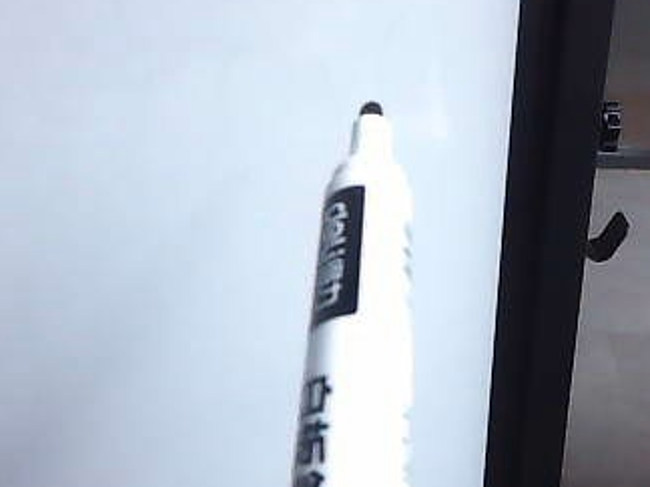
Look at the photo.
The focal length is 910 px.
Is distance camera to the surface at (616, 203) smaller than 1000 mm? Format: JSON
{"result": false}
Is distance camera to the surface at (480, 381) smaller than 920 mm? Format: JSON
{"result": true}
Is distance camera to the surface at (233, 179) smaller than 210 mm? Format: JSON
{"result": false}
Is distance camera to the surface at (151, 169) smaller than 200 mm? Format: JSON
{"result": false}
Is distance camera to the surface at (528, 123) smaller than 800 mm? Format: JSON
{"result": true}
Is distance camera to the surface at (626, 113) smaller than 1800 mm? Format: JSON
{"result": false}
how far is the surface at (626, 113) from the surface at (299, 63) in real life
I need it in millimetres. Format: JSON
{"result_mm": 2871}
